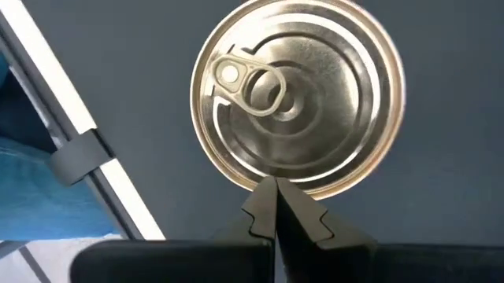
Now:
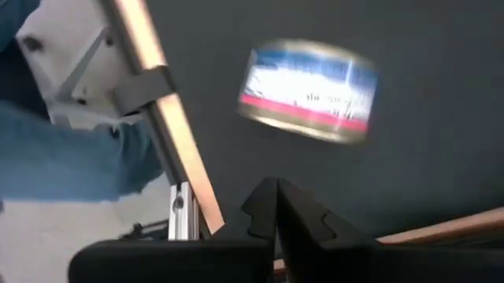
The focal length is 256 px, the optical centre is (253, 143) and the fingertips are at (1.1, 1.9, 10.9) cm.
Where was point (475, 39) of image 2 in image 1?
out of view
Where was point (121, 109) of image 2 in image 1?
[66, 178]
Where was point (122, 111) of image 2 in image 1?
[68, 180]
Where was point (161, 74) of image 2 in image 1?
[95, 138]
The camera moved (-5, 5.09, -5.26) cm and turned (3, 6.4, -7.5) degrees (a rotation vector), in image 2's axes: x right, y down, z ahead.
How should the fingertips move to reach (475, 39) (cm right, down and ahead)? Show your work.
Same point in image 1: out of view, so can't triangulate
Depth by eye ≈ 18.6 cm
Right of the camera ≈ 16.3 cm
Down from the camera ≈ -7.6 cm
Offset = (right, down, depth) - fingertips = (16.3, -7.6, 18.6) - (1.1, 1.9, 10.9) = (15.2, -9.5, 7.7) cm
Is that point where the fingertips would close? no
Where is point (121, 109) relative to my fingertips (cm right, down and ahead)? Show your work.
Same point in image 1: (66, 178)
Lens distortion: small
Without the rotation = (66, 178) rotated by (-3, -6.4, 7.5) degrees = (12, 166)
Disparity in x = 12 - 121 = -109 px
Pixels from centre = 12 - 253 = -241 px
Depth = (focal length × move right - pixels from centre × move ahead) / disparity = (256 × (-5) - (-241) × (-5.26)) / (-109) = (-1280 - 1267.66) / (-109) = -2547.66 / (-109) = 23.4 cm
Right of the camera = (x - centre x) × depth / focal length = (121 - 253) × 23.4 / 256 = -12.1 cm
Down from the camera = (y - centre y) × depth / focal length = (109 - 143) × 23.4 / 256 = -3.1 cm
Offset = (right, down, depth) - fingertips = (-12.1, -3.1, 23.4) - (1.1, 1.9, 10.9) = (-13.2, -5.0, 12.5) cm
Is that point where the fingertips would close? no
